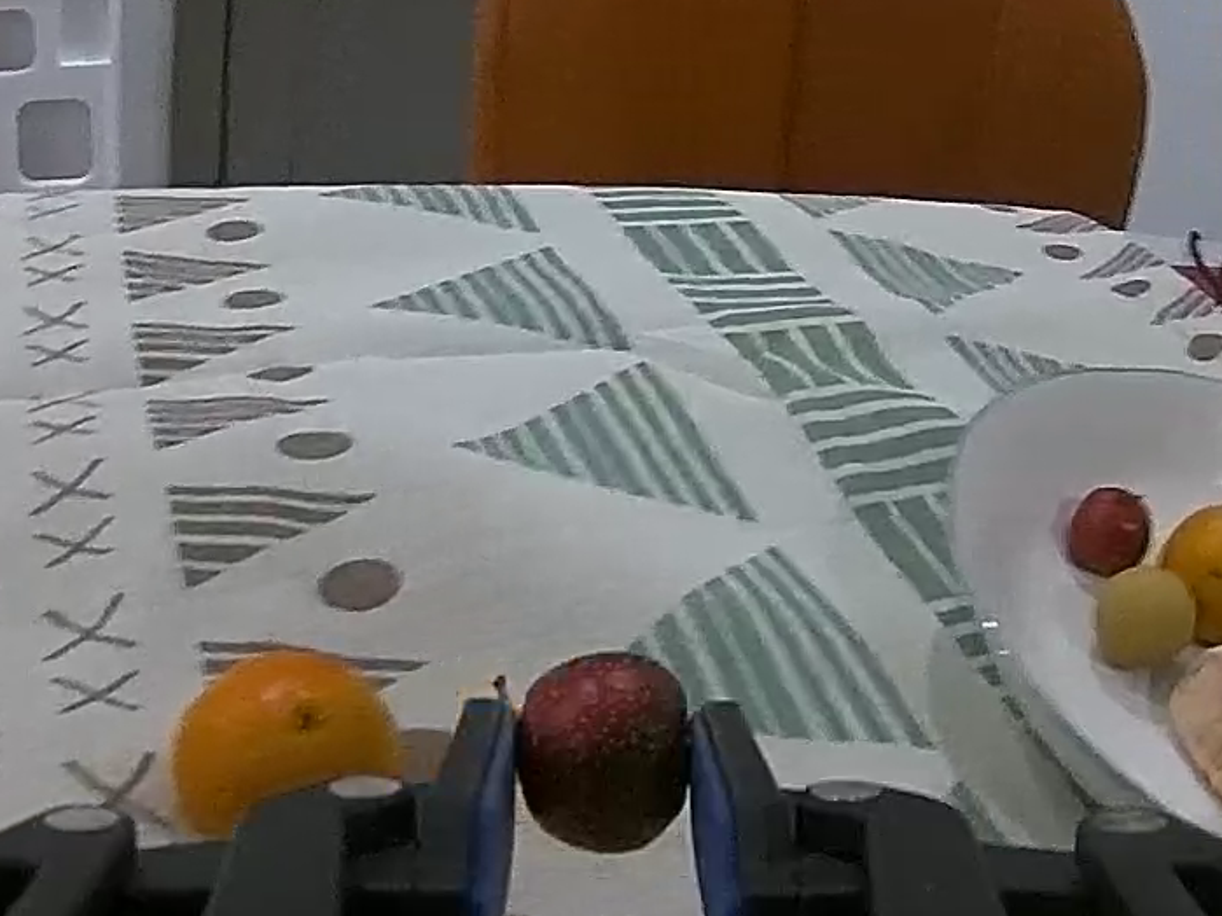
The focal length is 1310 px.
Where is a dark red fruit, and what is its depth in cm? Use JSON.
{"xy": [600, 728], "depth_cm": 13.8}
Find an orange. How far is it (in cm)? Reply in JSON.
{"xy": [278, 721], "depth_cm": 21.6}
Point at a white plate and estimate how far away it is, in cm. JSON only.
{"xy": [1172, 436], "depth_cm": 36.0}
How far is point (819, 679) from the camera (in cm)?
28.5
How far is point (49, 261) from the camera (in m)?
0.39
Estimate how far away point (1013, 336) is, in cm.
44.4
